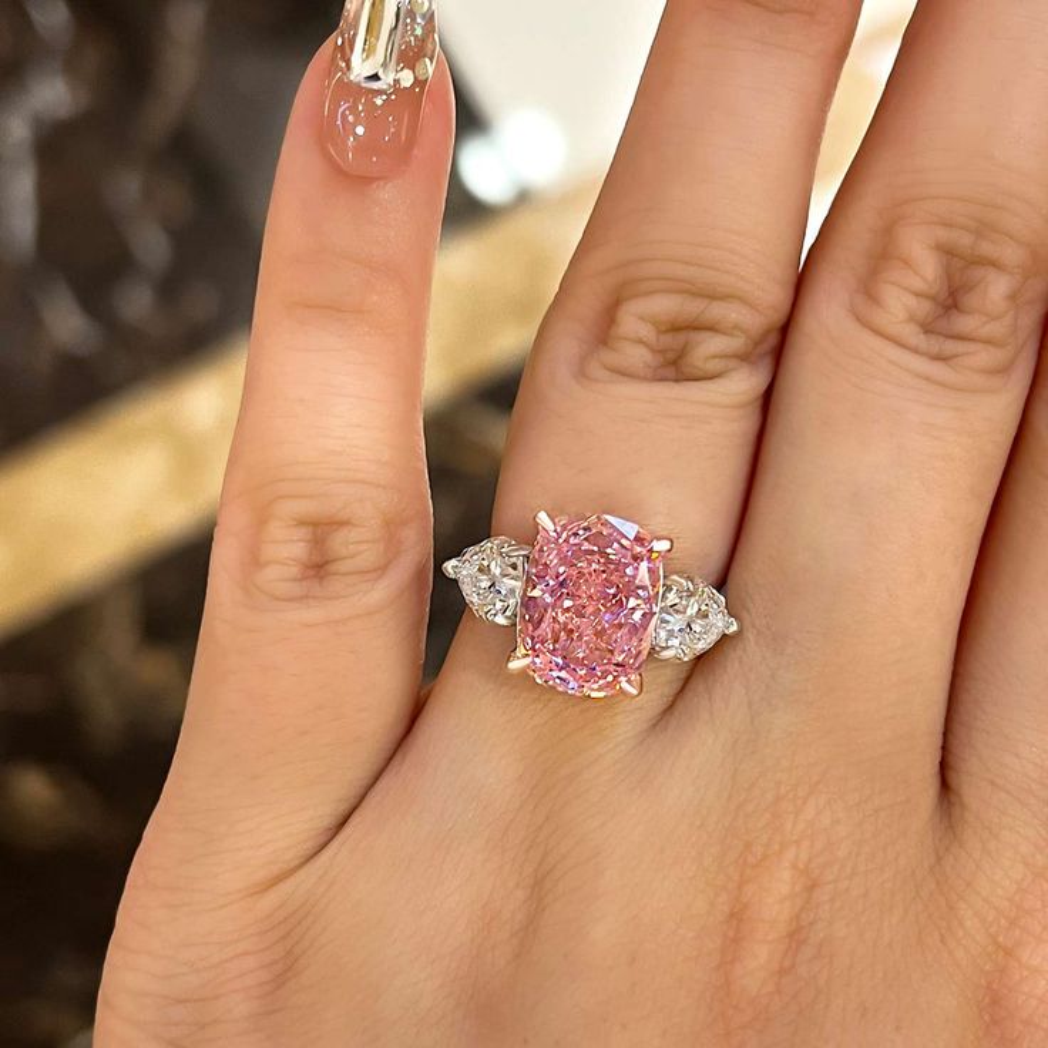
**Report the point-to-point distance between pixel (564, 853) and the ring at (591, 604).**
1.9 cm

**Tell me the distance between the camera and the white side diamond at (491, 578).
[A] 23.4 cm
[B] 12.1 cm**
[B] 12.1 cm

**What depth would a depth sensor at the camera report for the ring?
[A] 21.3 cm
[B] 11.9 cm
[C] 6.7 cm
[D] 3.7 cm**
[B] 11.9 cm

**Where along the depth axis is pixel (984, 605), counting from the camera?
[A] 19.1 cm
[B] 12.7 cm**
[B] 12.7 cm

